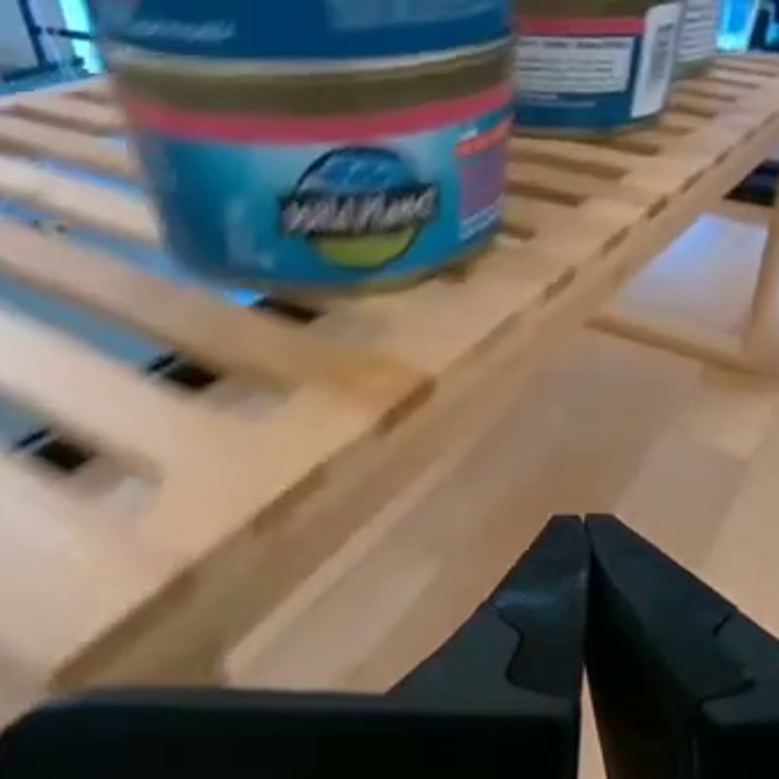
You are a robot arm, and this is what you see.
how long is the canned seafood tin at (326, 163) actually, not in the image Answer: ~6.9cm
Quick one: is the canned seafood tin at (326, 163) under 2cm wide? Reply YES or NO. Answer: NO
Could you estimate how far the can at (596, 44) is from the camera? Answer: ~22.3cm
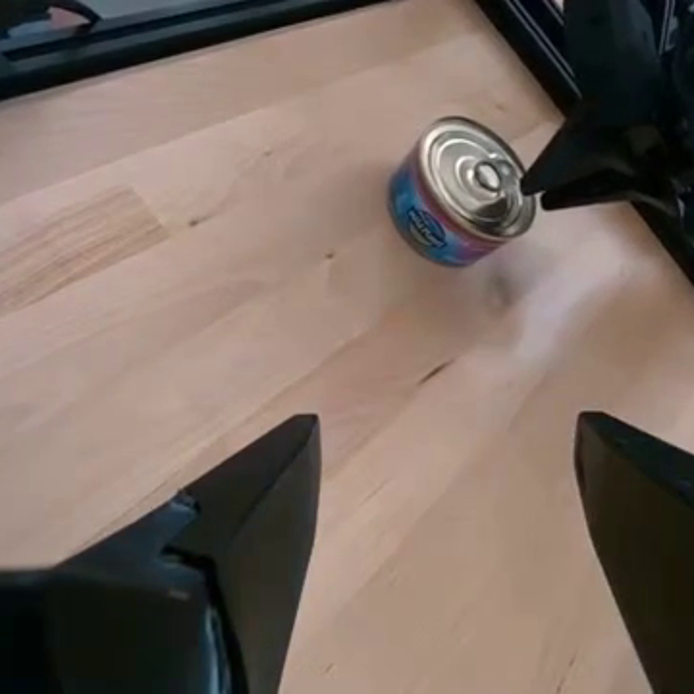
Quick one: is the can at (463, 211) under 11cm wide? Reply YES or NO. Answer: YES
Could you estimate how far the can at (463, 211) is from the camera? Answer: ~36.4cm
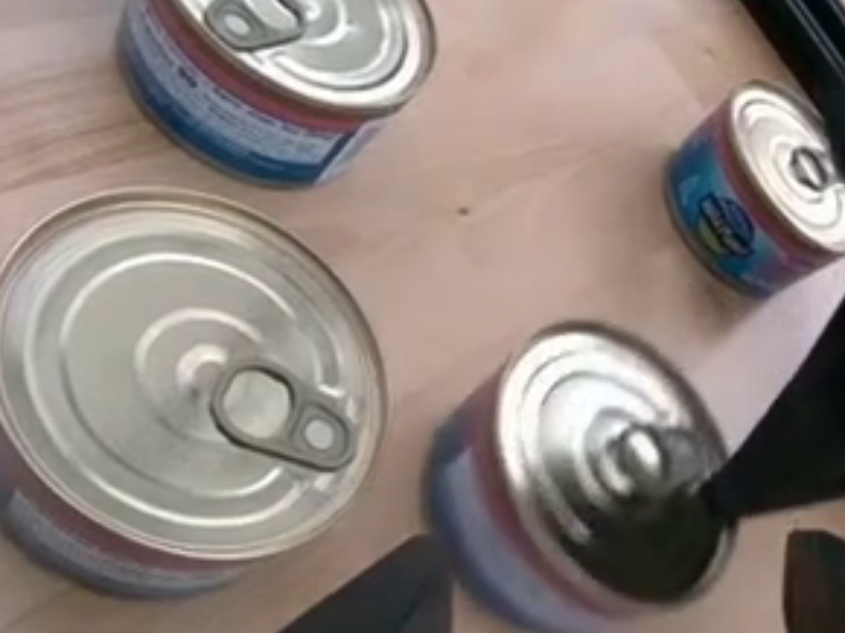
Quick one: is the silver-lidded can at (581, 447) under 4.2cm wide? Reply YES or NO. Answer: NO
Could you estimate how far the salmon can at (179, 418) is from the camera? Answer: ~19.8cm
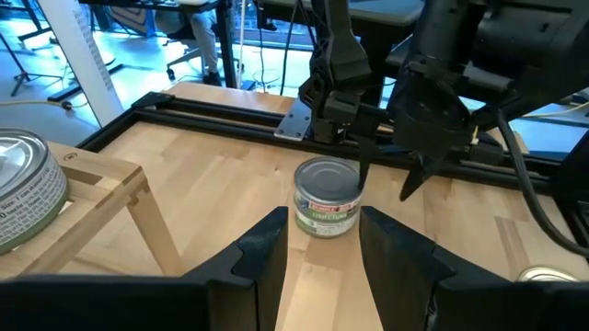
Quick one: is the silver-lidded tuna tin at (328, 193) under 3.1cm wide? Reply YES or NO. Answer: NO
Could you estimate how far the can at (33, 180) is from the camera? Answer: ~16.5cm
